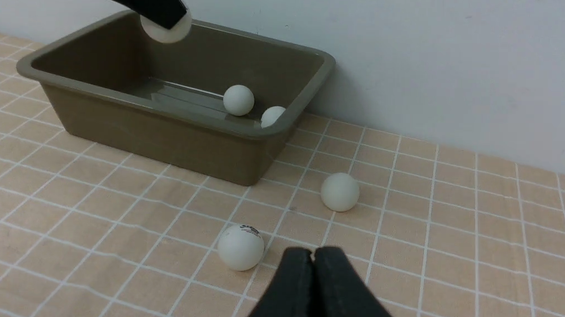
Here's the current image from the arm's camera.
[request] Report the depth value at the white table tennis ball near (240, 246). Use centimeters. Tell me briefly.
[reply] 42.5 cm, roughly.
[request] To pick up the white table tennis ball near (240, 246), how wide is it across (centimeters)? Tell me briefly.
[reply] Best guess: 3.9 cm.
